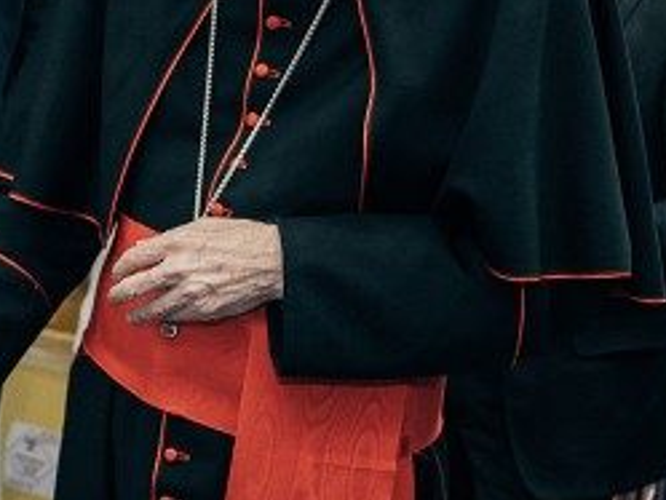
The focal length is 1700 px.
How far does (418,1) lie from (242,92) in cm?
19

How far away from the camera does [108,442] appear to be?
1.70 m

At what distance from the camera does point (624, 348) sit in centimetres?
246

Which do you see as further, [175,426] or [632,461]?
[632,461]

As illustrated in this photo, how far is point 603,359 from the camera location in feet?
8.08

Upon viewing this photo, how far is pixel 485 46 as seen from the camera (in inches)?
61.8

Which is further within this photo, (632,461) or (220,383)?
(632,461)

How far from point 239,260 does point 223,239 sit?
0.02 m

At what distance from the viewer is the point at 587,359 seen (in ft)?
8.05

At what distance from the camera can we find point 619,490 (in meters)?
2.53

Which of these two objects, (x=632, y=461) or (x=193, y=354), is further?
(x=632, y=461)

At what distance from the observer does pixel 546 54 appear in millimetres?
1586

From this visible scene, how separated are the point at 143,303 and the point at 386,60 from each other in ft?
1.03

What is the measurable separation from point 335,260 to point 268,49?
240 millimetres

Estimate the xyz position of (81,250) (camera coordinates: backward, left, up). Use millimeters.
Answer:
(-1770, 264, 0)

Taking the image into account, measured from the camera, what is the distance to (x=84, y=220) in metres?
1.74

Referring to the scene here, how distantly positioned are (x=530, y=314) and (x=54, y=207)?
19.2 inches

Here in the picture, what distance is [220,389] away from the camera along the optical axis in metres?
1.60

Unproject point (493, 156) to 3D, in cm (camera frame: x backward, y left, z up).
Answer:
(-154, -14, 8)

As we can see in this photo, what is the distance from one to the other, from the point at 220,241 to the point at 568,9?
0.40m

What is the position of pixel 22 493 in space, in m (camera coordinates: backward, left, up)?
(-3.56, 0.66, -0.51)
